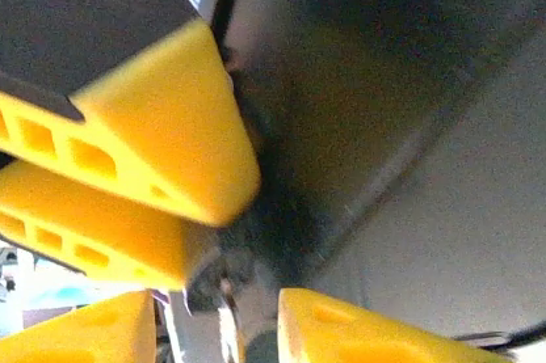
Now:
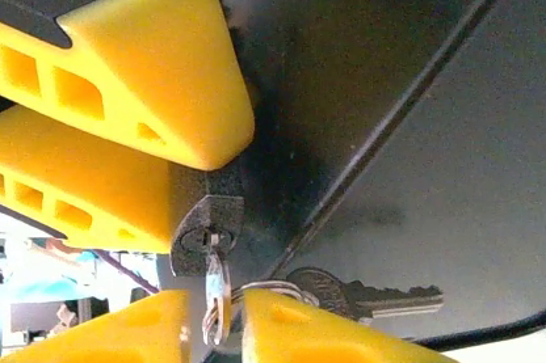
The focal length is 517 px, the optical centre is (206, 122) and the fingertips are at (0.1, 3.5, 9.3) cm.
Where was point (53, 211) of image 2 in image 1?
[71, 251]
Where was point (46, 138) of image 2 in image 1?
[63, 187]
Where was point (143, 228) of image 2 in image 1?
[158, 268]
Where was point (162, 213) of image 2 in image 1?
[175, 254]
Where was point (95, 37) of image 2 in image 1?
[105, 112]
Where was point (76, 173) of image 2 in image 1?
[93, 219]
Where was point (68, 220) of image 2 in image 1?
[86, 258]
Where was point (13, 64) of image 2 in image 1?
[30, 132]
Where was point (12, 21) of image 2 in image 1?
[27, 98]
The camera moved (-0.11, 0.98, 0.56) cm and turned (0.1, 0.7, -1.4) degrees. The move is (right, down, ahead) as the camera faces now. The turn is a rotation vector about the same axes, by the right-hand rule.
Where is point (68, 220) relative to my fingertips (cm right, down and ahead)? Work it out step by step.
In image 1: (86, 258)
Lens distortion: small
Corrected for the turn = (86, 258) rotated by (-0.1, -0.7, 1.4) degrees = (76, 256)
Shift in y = 256 - 220 = 36 px
Pixels from centre = 256 - 122 = 134 px
Depth = (focal length × move down - pixels from centre × move ahead) / shift = (517 × 0.98 - 134 × 0.56) / 36 = (506.66 - 75.04) / 36 = 431.62 / 36 = 12.0 cm
Right of the camera = (x - centre x) × depth / focal length = (68 - 206) × 12.0 / 517 = -3.2 cm
Down from the camera = (y - centre y) × depth / focal length = (220 - 122) × 12.0 / 517 = 2.3 cm
Offset = (right, down, depth) - fingertips = (-3.2, 2.3, 12.0) - (0.1, 3.5, 9.3) = (-3.3, -1.2, 2.7) cm
Between the fingers? no
